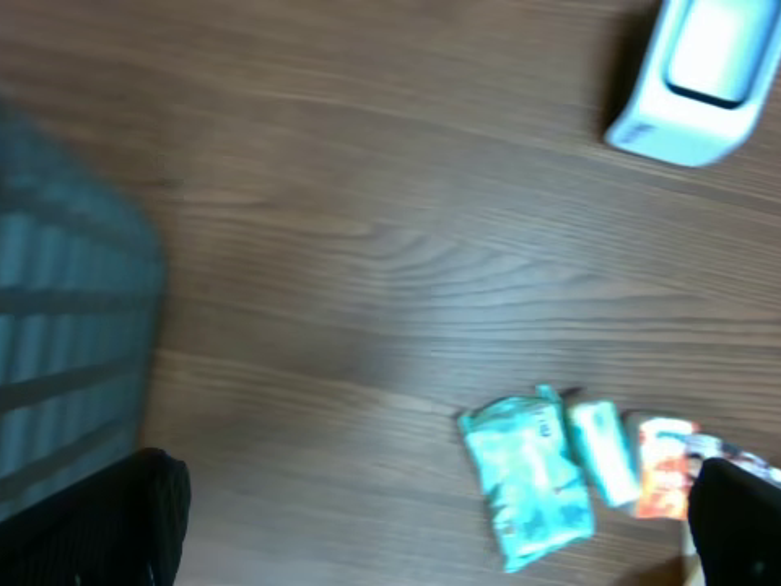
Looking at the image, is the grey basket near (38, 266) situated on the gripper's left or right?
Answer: Left
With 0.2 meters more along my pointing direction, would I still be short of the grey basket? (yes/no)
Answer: No
